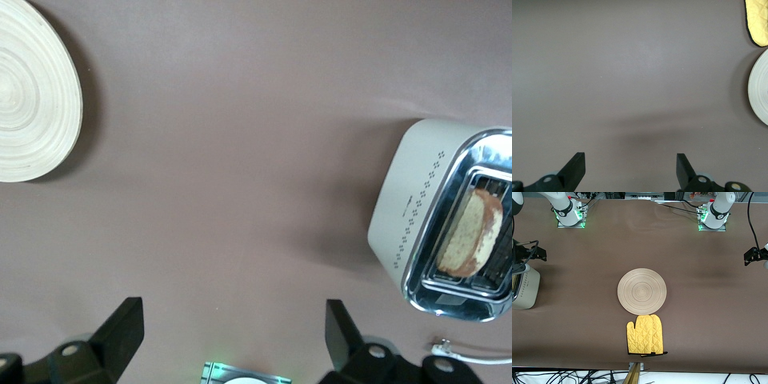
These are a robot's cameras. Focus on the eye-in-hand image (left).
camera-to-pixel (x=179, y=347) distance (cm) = 67.0
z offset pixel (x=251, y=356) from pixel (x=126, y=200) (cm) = 10.1
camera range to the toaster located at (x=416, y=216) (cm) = 39.7
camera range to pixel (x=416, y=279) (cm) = 39.4
